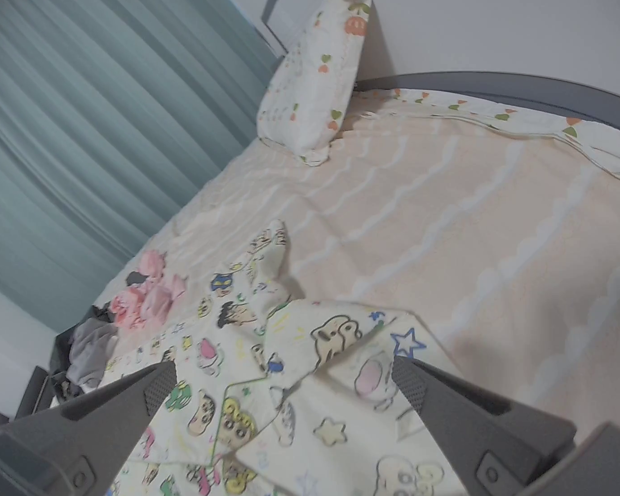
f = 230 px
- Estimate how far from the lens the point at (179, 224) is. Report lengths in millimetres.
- 864 millimetres.
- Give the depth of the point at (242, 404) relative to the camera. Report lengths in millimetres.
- 177 millimetres.
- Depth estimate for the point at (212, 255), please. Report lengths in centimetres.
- 46.5 centimetres.
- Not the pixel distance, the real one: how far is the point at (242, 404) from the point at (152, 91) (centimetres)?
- 157.1 centimetres.
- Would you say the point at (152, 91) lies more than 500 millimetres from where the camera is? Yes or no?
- Yes.
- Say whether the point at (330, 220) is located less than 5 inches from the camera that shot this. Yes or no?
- No.
